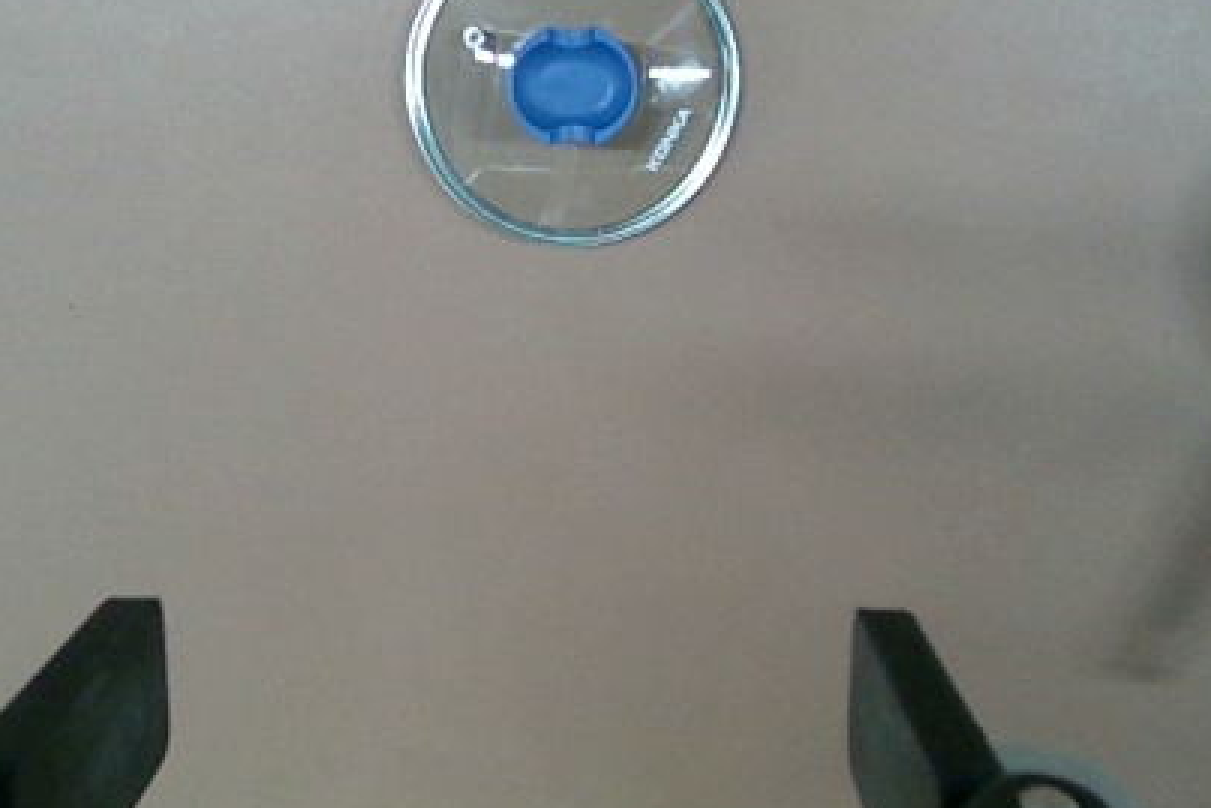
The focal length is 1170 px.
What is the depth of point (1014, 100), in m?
0.612
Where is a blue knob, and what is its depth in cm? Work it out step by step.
Location: (578, 73)
Opposite edges: (509, 87), (638, 87)
Size in pixels = 638 - 509 = 129 px
True size: about 6.1 cm
Distance from the camera = focal length * true size / size in pixels = 1170 * 6.1 / 129 = 55.3 cm
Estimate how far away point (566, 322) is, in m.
0.630
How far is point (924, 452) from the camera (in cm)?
64.0
